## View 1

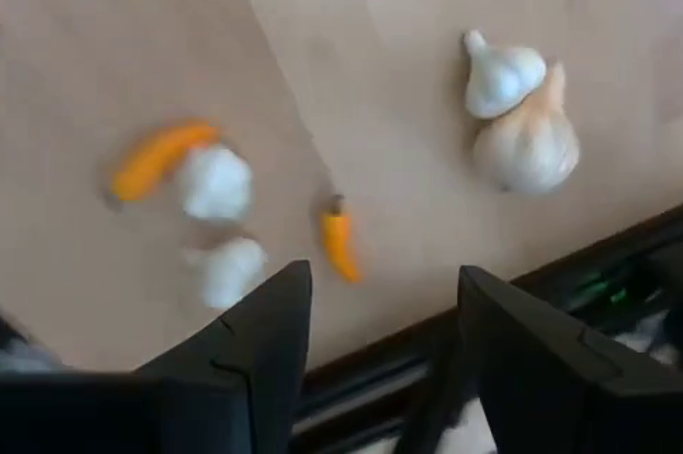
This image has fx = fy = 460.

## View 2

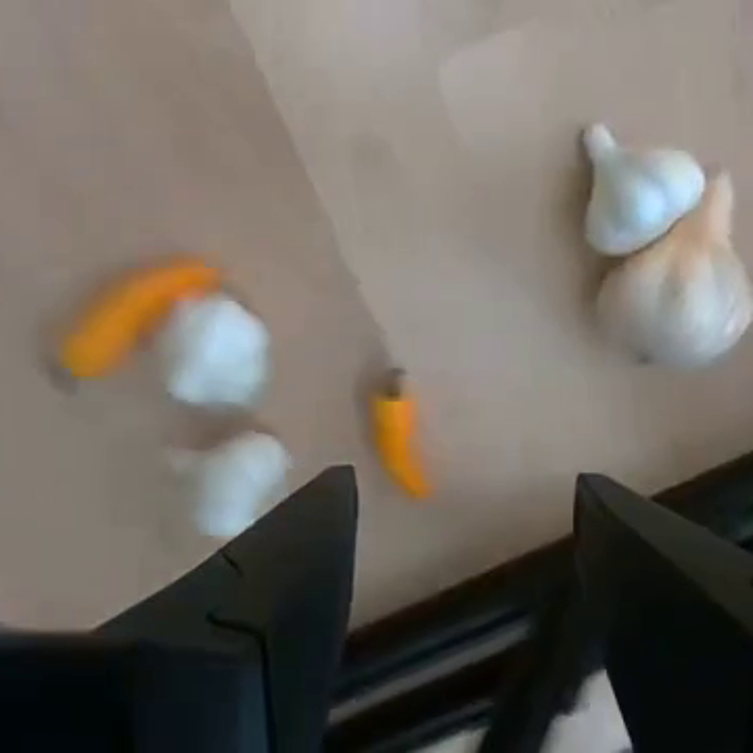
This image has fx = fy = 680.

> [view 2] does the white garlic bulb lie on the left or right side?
right
